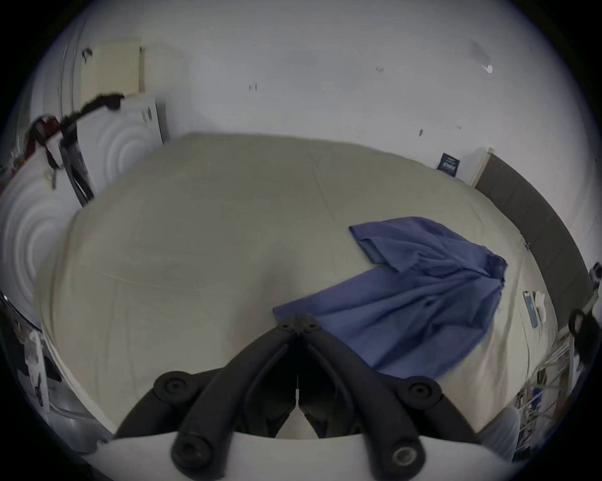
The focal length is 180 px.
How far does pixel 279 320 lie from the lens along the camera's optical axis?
20.2 cm

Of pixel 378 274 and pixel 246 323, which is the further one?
pixel 378 274

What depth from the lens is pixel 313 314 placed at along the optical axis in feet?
0.698

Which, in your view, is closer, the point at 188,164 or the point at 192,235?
the point at 192,235

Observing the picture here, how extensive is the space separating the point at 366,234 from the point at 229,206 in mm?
274

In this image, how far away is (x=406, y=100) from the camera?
65.0 centimetres

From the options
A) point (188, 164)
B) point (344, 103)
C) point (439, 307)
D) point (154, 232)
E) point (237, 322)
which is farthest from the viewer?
point (344, 103)

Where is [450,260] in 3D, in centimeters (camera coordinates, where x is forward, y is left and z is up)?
(26.2, -28.4, -3.6)

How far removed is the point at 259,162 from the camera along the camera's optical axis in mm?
500

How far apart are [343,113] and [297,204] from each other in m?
0.759

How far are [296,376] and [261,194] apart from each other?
1.165 ft

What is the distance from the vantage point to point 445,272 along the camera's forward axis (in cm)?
25.6

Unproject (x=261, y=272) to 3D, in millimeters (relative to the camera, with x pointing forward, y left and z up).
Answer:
(247, 58, -45)

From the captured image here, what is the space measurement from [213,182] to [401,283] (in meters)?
0.468

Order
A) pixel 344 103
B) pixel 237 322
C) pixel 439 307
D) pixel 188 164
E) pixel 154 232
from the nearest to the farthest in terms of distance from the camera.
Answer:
pixel 237 322, pixel 439 307, pixel 154 232, pixel 188 164, pixel 344 103

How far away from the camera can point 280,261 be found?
0.865 ft

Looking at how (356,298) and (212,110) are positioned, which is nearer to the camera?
(356,298)

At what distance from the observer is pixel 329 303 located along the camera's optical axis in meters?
0.225

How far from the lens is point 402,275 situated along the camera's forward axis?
262 millimetres

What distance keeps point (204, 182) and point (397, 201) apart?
1.685 feet

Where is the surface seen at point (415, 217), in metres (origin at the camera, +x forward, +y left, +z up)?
(0.371, -0.274, 0.057)

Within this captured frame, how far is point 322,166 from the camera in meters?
0.526

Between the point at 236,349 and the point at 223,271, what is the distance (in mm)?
112
